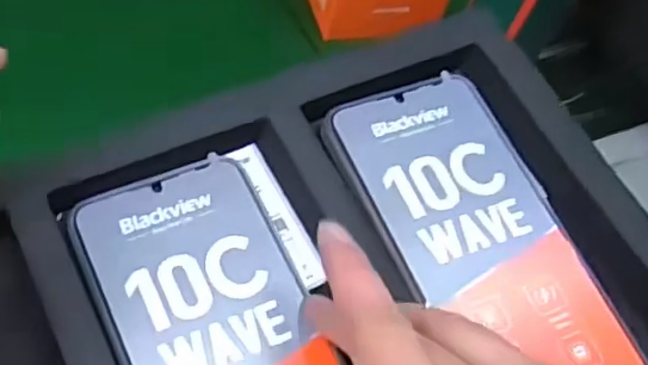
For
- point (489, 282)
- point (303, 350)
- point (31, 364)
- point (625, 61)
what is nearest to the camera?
point (31, 364)

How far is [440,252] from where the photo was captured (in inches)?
11.79

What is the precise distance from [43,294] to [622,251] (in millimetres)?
244

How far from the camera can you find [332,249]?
23.1 centimetres

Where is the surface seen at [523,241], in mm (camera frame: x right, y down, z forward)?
(84, 26, 312)

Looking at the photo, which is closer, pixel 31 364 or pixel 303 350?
pixel 31 364

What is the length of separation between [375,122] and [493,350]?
0.135 m

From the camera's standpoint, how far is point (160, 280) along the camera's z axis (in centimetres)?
25.9

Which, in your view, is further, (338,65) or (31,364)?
(338,65)

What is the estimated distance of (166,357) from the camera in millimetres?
245

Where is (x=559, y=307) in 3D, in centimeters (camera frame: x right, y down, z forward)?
(9.5, 5.3, 30.1)

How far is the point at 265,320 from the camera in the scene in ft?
0.864

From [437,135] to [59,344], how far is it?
0.633 ft

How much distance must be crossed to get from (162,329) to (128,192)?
60mm

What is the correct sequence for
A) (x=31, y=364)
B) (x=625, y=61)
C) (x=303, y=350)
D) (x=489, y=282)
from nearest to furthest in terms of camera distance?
1. (x=31, y=364)
2. (x=303, y=350)
3. (x=489, y=282)
4. (x=625, y=61)

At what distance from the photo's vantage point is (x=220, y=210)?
281 mm

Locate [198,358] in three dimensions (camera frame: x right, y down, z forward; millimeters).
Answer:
(-47, 66, 248)

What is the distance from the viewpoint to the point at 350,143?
0.313 m

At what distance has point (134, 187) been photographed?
10.77 inches

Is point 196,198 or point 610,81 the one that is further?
point 610,81

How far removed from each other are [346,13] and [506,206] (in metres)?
0.278

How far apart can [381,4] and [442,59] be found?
220 mm

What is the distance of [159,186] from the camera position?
27.8 cm
